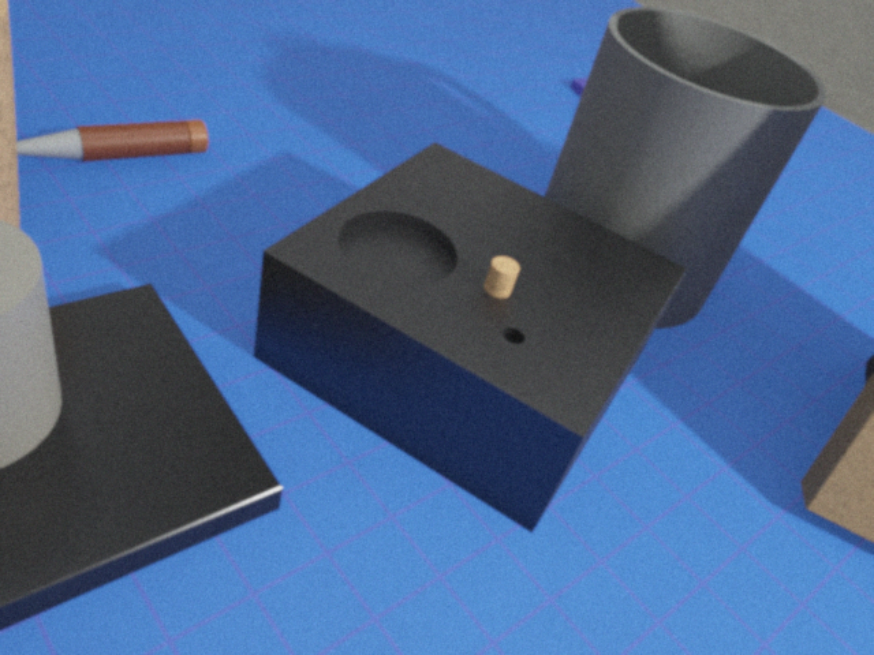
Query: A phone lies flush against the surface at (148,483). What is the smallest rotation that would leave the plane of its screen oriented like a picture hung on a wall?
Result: 90 deg
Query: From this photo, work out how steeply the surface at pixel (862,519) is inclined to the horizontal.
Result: 71 deg
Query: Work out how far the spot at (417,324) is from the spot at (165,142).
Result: 18 centimeters
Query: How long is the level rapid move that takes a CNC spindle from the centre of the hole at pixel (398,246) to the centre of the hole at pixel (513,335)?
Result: 5 centimeters
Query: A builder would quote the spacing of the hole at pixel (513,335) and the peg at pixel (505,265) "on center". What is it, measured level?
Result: 2 centimeters
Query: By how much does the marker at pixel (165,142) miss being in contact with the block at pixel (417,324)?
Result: 10 centimeters
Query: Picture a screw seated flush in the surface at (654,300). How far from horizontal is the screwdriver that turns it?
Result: 90 deg
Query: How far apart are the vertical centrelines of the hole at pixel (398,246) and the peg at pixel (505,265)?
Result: 4 centimeters
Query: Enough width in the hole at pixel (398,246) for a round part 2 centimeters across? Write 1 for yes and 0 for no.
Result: 1
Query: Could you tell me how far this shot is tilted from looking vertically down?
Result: 49 deg
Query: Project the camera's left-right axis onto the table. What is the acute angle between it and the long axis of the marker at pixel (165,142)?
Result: 30 deg
